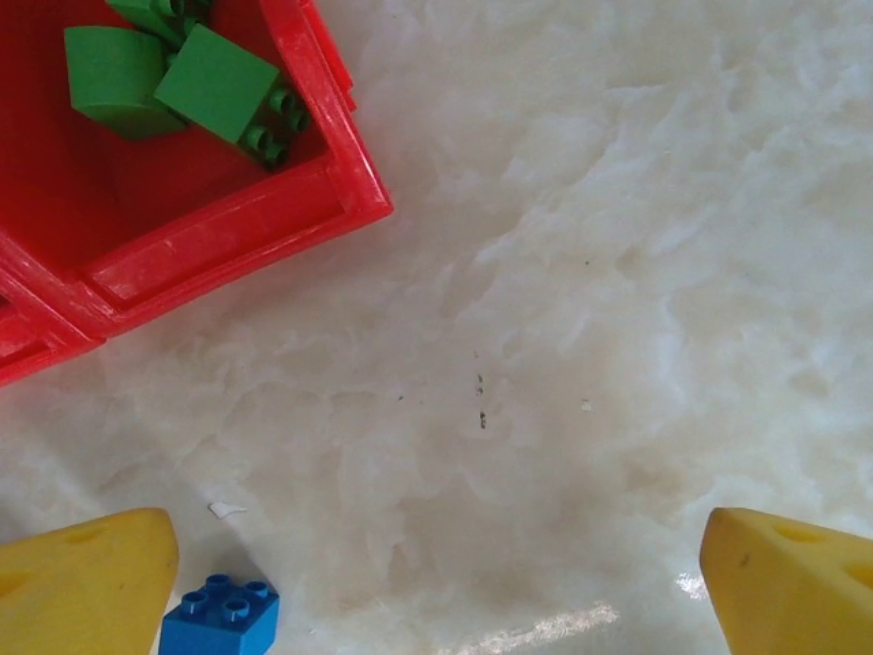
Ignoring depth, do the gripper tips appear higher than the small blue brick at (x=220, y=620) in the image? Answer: yes
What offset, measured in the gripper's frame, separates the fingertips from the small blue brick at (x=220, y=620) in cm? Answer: left by 7.8 cm / down by 10.4 cm / forward by 5.9 cm
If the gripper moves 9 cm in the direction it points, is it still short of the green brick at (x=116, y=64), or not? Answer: yes
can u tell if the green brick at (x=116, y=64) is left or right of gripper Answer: left
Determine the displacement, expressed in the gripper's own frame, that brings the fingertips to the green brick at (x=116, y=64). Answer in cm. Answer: left by 12.2 cm / up by 7.7 cm / forward by 15.8 cm
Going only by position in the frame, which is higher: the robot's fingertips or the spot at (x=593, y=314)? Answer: the spot at (x=593, y=314)
